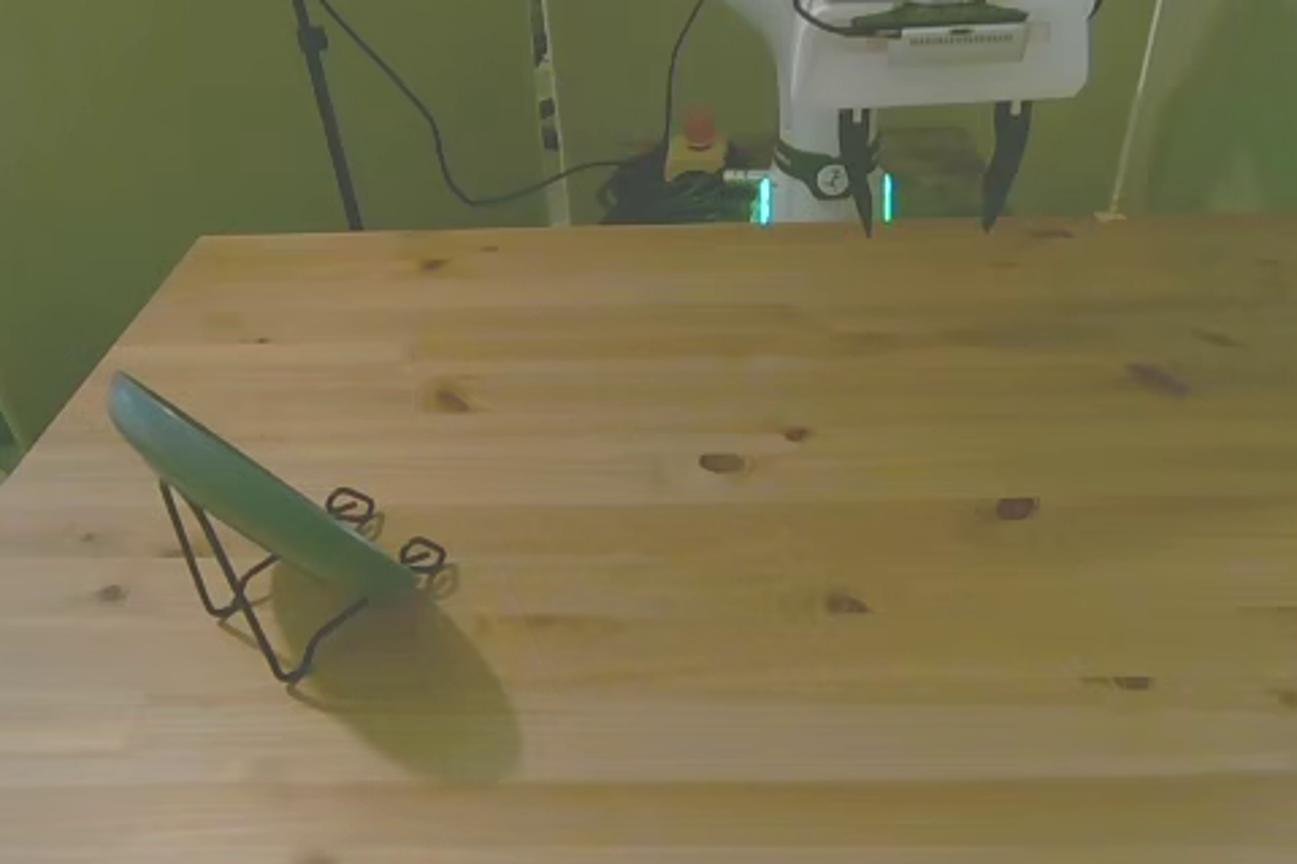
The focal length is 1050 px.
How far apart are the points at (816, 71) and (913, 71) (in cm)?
6.5
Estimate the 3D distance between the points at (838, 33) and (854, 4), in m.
0.023
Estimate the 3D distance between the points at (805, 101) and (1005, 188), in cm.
15.9
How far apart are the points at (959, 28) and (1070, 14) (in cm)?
7.0
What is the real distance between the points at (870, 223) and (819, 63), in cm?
12.7
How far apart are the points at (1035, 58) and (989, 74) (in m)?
0.031
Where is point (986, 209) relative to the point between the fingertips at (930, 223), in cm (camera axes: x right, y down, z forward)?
4.0, -0.9, -0.4
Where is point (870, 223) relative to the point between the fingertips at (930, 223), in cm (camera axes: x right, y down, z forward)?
-4.6, 0.1, -1.1
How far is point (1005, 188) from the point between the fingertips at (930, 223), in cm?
5.9
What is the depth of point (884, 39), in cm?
69.2
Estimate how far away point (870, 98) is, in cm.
70.8
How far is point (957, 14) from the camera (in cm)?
66.8
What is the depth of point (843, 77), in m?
0.702
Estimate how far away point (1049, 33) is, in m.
0.687
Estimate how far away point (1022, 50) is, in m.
0.690
